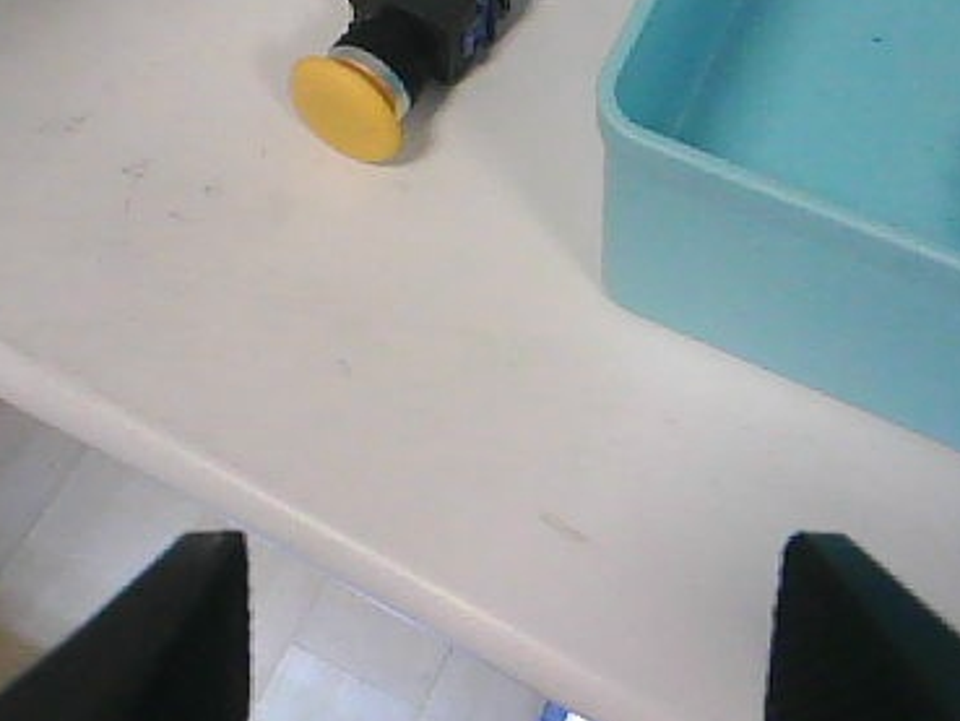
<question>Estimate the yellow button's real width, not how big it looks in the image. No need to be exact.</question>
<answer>0.04 m</answer>
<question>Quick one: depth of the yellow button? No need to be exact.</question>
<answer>0.37 m</answer>
